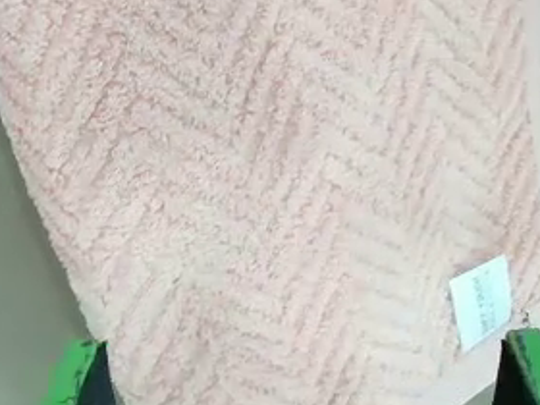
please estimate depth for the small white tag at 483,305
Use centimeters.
26.6cm.

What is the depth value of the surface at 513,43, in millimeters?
237mm.

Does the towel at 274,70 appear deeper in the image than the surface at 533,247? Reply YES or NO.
NO.

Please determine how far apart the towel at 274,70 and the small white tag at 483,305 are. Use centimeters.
13.3cm.

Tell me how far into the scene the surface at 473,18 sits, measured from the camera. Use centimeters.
22.4cm.

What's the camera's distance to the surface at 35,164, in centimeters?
17.9cm.

